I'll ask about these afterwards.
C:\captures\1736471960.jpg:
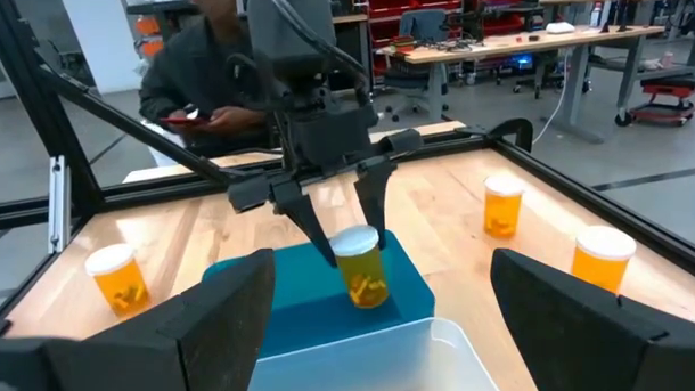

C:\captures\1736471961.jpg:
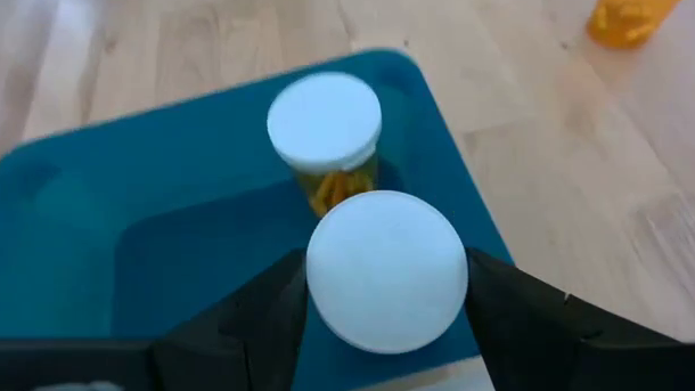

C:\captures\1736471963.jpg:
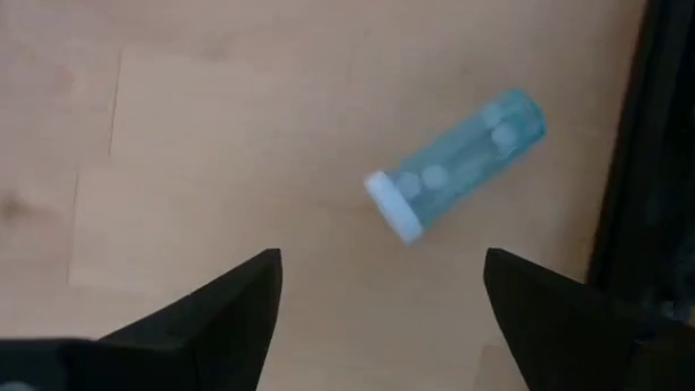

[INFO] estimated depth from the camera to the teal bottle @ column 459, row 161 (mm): 141
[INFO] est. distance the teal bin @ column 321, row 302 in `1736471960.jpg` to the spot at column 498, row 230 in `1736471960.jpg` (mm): 233
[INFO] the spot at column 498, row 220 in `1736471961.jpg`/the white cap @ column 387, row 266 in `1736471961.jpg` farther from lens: spot at column 498, row 220 in `1736471961.jpg`
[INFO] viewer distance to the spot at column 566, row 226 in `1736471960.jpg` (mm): 458
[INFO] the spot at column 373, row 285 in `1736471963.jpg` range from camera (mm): 148
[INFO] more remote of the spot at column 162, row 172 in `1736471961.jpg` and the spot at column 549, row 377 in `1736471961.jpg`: spot at column 162, row 172 in `1736471961.jpg`
